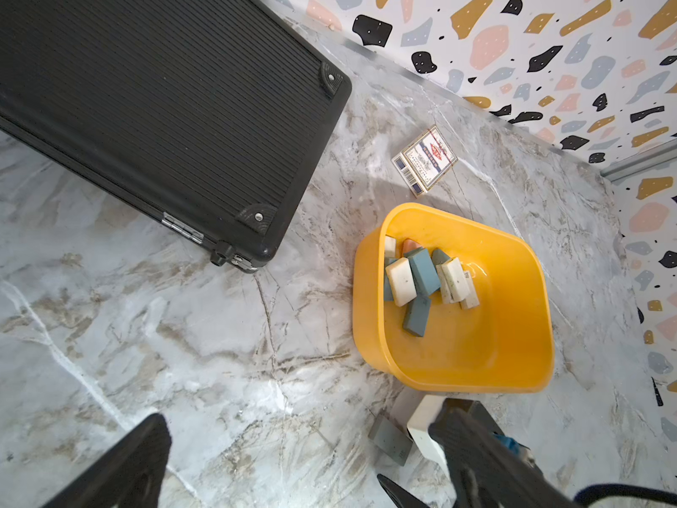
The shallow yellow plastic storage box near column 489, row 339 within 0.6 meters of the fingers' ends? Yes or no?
Yes

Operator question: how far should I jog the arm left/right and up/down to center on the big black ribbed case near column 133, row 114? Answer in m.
left: 0.120 and up: 0.085

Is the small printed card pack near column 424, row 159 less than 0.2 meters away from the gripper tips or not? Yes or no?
No

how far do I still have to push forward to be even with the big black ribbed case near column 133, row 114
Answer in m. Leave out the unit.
0.158

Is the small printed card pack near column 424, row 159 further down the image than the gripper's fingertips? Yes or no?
No

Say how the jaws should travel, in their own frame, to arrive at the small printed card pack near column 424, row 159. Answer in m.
right: 0.152, up: 0.035 and forward: 0.322

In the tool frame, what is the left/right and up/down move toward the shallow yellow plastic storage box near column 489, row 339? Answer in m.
right: 0.237 and down: 0.161

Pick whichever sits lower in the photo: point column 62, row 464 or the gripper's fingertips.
Point column 62, row 464

